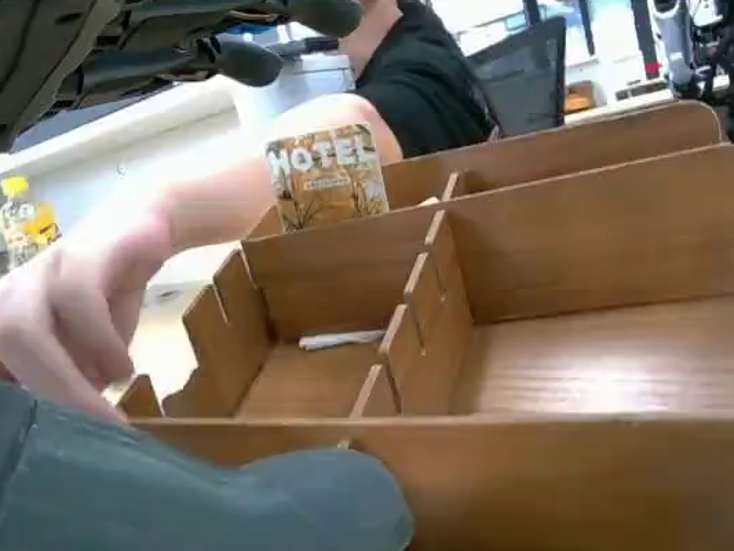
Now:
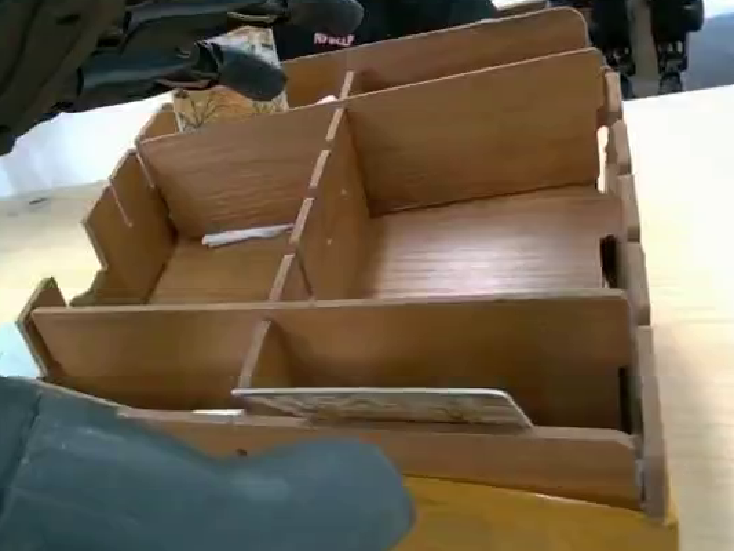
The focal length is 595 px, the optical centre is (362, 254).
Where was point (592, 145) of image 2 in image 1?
[733, 252]
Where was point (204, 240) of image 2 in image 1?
[301, 342]
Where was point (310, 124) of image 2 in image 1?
[410, 227]
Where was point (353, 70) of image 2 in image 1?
[457, 172]
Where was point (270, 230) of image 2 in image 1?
[367, 335]
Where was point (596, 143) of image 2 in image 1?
out of view
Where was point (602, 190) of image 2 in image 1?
out of view
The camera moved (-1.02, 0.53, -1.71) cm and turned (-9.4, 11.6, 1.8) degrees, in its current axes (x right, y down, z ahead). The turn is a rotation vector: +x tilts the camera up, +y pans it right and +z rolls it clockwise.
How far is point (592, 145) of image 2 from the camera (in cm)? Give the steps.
Match in image 1: (733, 252)
Lens distortion: small
With the camera's turn undone = (733, 252) rotated by (9.4, -11.6, -1.8) degrees = (585, 149)
Parallax in x = 585 - 592 = -7 px, too small to triangulate
Depth by eye ≈ 23.2 cm
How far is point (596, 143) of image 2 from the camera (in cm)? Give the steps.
Match in image 1: out of view, so can't triangulate
Depth by eye ≈ 23.2 cm
